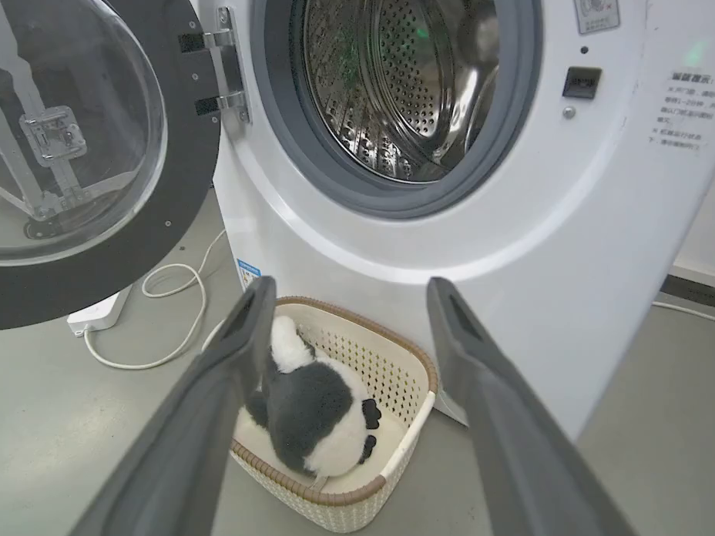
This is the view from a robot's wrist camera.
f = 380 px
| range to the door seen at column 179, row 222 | 53 cm |
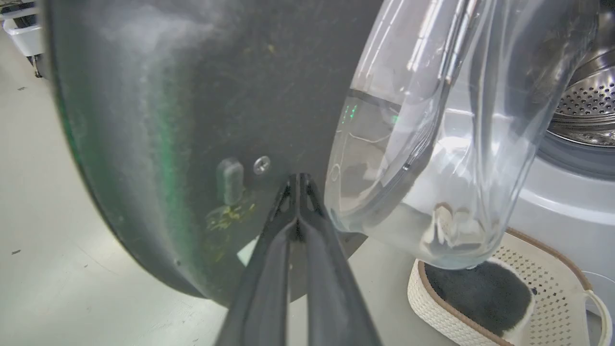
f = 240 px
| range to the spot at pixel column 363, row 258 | 60 cm |
